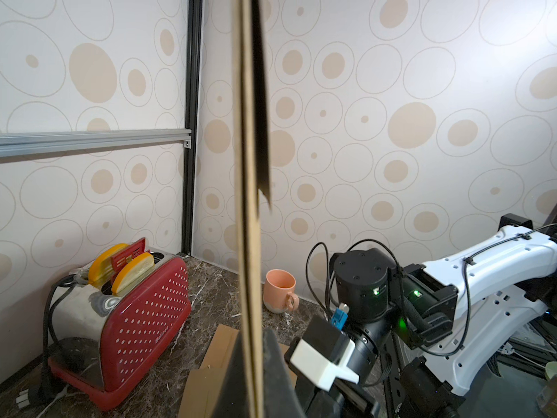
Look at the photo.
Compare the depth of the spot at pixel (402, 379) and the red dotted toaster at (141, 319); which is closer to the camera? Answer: The red dotted toaster at (141, 319).
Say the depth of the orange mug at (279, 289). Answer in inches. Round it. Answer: Around 26 in.
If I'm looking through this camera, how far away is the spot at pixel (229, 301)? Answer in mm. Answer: Around 711 mm.
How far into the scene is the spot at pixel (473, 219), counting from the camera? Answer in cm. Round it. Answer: Around 67 cm.
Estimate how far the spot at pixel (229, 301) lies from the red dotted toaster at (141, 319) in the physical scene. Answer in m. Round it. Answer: Around 0.31 m.
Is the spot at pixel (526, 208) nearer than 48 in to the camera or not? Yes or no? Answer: Yes.
